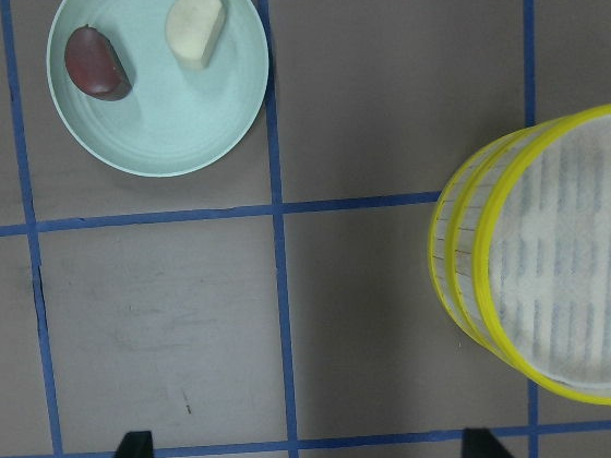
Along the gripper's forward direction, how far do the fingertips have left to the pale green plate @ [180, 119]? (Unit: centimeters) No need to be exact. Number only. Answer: 34
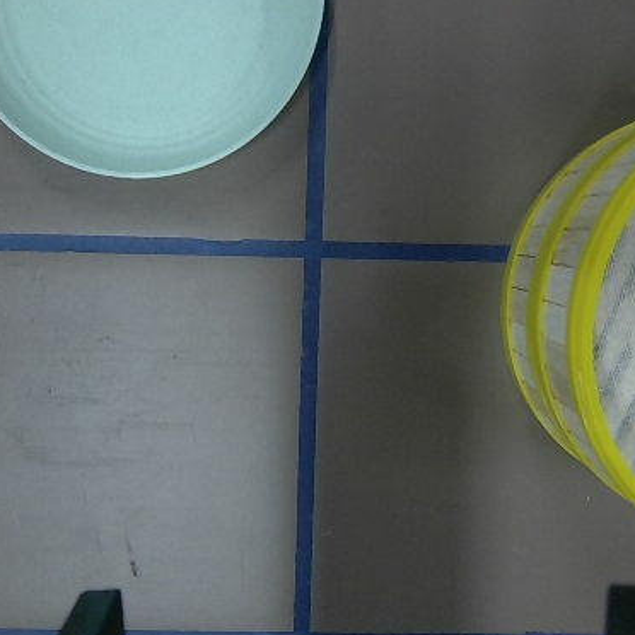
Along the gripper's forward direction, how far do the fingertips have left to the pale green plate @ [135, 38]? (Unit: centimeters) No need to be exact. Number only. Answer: 30
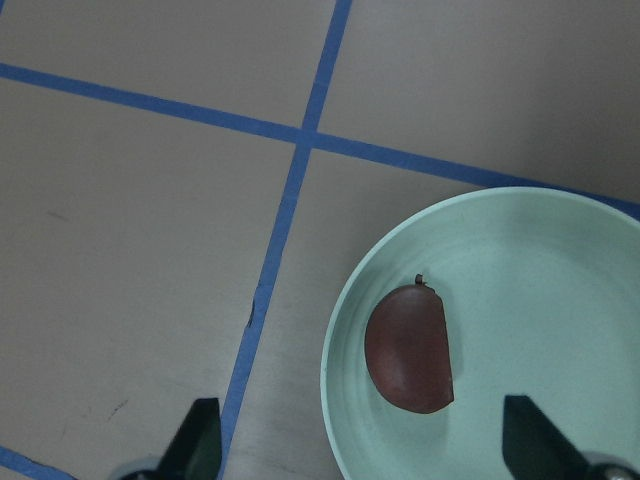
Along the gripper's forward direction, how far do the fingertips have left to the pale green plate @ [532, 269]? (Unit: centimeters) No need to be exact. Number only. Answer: 10
